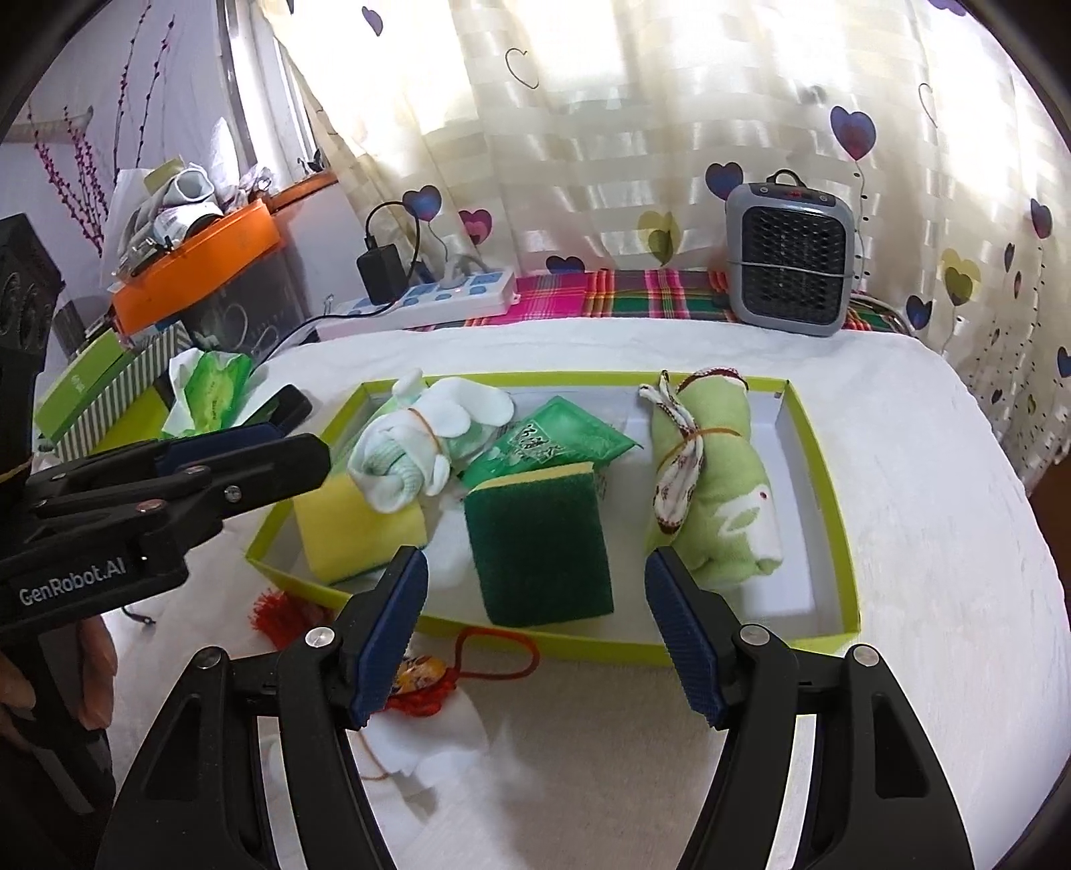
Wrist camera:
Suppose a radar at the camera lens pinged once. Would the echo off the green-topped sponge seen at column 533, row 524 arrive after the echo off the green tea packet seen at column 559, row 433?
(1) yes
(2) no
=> 2
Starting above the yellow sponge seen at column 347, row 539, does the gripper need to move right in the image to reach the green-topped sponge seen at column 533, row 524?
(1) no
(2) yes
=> 2
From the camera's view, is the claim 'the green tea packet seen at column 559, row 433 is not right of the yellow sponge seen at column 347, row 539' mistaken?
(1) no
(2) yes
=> 2
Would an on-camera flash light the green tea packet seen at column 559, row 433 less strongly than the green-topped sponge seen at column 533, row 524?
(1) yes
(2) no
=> 1
